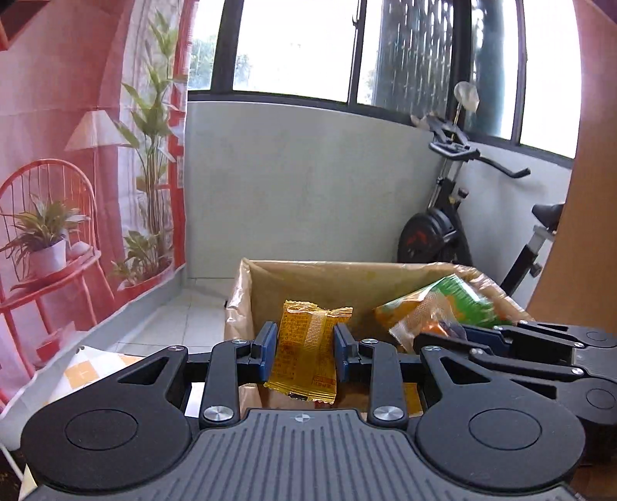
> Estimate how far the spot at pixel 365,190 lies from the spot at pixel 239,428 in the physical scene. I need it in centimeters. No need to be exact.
~146 centimeters
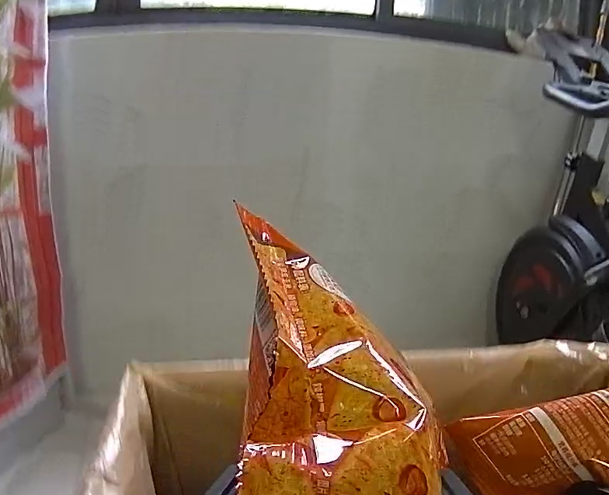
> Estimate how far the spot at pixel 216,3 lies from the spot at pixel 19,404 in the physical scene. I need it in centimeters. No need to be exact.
~102 centimeters
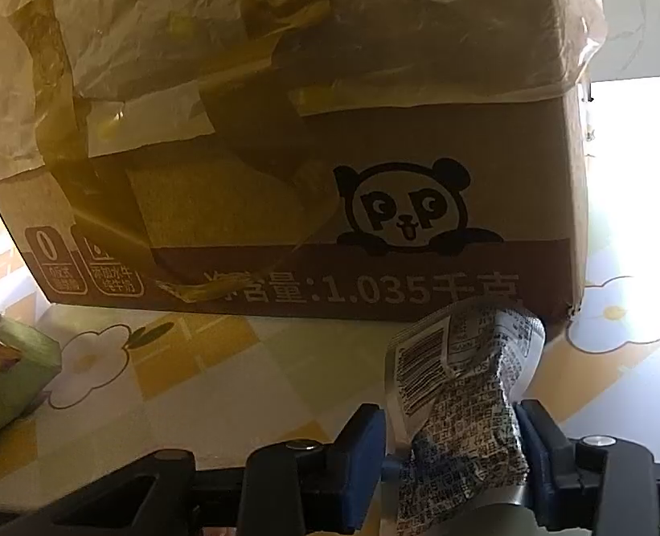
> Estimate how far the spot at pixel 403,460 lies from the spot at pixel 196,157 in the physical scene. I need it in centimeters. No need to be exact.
~13 centimeters
